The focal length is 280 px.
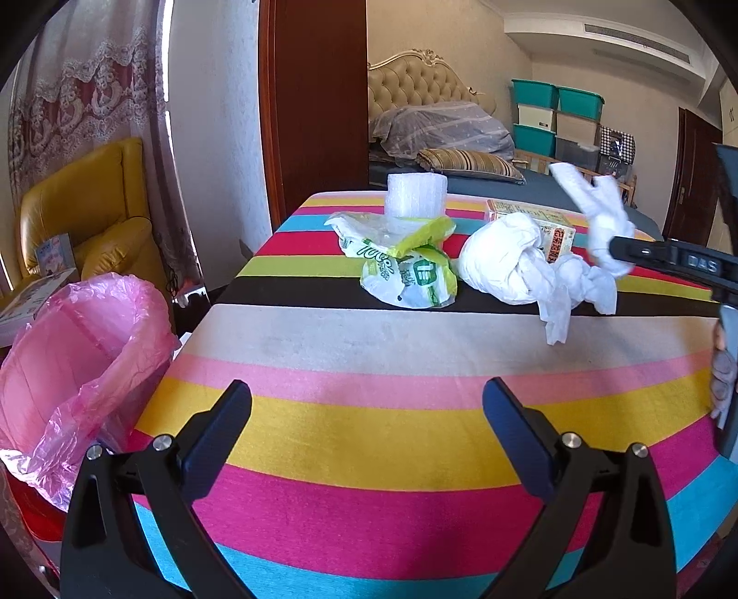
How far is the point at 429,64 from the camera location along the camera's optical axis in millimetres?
1726

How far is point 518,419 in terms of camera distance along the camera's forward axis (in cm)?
7.9

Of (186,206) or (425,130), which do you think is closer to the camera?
(186,206)

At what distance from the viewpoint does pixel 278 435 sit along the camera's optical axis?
0.424ft

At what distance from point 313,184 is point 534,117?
11.182 feet

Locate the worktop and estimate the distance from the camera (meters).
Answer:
[369,428], 0.134 meters

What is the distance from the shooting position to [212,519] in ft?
0.285

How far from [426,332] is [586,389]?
0.119m

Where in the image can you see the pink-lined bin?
(78, 360)

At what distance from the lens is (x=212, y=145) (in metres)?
1.062

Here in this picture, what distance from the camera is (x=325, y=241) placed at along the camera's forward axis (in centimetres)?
31.7

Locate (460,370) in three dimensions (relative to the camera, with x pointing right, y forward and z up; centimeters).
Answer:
(5.5, 16.2, -4.0)

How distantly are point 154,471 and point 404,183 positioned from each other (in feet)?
0.812

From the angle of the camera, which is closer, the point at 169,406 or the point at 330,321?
the point at 169,406

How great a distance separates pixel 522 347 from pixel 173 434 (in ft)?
0.745

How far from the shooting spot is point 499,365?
6.39 inches

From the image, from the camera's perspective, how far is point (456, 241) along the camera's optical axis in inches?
12.18

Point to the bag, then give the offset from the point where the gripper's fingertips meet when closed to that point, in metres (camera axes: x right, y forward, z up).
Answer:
(502, 262), offset (0.095, 0.053, 0.063)

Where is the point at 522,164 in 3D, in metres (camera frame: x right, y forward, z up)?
(1.903, 2.829, 1.717)

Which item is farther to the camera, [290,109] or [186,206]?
[186,206]
